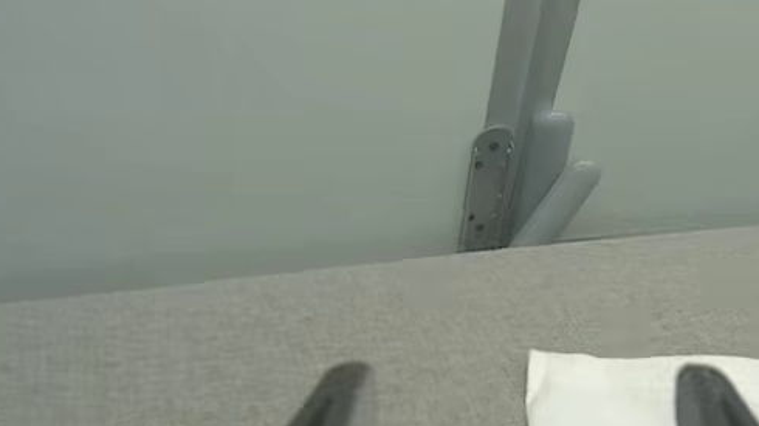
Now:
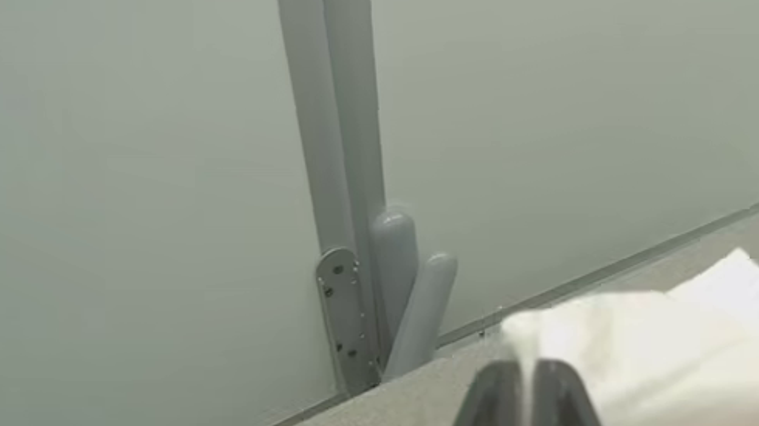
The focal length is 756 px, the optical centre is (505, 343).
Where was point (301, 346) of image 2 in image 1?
[436, 209]
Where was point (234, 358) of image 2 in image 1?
[377, 201]
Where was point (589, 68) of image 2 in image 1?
out of view
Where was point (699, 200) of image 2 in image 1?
out of view
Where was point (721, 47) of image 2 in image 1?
out of view
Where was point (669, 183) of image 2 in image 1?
out of view
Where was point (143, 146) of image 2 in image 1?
out of view
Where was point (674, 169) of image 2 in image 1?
out of view
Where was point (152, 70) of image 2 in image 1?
out of view
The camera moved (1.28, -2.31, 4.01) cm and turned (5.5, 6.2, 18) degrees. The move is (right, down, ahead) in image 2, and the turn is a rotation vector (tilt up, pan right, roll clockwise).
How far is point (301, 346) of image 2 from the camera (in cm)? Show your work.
In image 1: (436, 209)
Lens distortion: small
Corrected for the turn = (436, 209) rotated by (-5.5, -6.2, -18) degrees = (328, 321)
Disparity in x = 328 − 301 = 27 px
Pixels from centre = 328 − 505 = -177 px
Depth = (focal length × move right − pixels from centre × move ahead) ÷ disparity = (756 × 1.28 − (-177) × 4.01) ÷ 27 = (967.68 − (-709.77)) ÷ 27 = 1677.45 ÷ 27 = 62.1 cm
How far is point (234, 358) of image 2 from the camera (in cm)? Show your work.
In image 1: (377, 201)
Lens distortion: small
Corrected for the turn = (377, 201) rotated by (-5.5, -6.2, -18) degrees = (267, 331)
Disparity in x = 267 − 234 = 33 px
Pixels from centre = 267 − 505 = -238 px
Depth = (focal length × move right − pixels from centre × move ahead) ÷ disparity = (756 × 1.28 − (-238) × 4.01) ÷ 33 = (967.68 − (-954.38)) ÷ 33 = 1922.06 ÷ 33 = 58.2 cm
